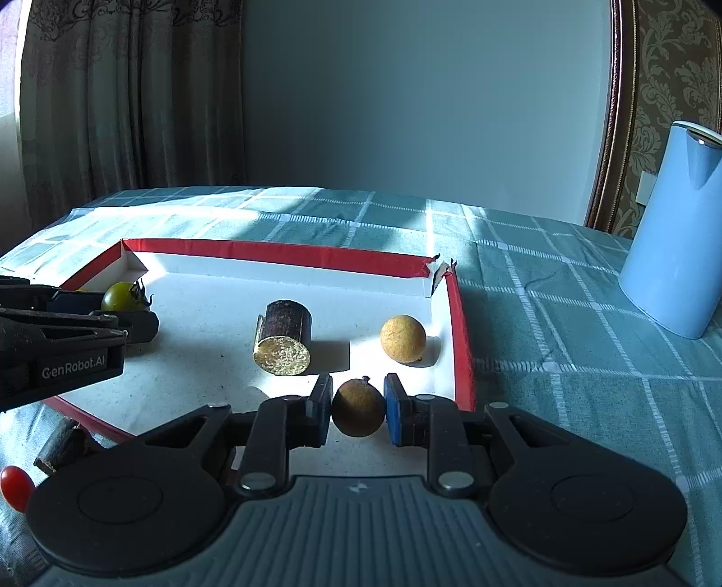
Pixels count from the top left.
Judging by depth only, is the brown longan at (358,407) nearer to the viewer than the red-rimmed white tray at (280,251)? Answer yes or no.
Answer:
yes
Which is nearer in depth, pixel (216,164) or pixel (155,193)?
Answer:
pixel (155,193)
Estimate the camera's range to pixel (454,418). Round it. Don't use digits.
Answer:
eight centimetres
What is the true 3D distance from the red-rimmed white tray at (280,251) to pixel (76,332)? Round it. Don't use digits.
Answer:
twenty centimetres
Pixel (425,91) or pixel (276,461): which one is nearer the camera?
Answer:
pixel (276,461)
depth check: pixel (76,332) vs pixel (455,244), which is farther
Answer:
pixel (455,244)
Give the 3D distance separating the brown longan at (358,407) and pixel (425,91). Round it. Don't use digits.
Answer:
one hundred one centimetres
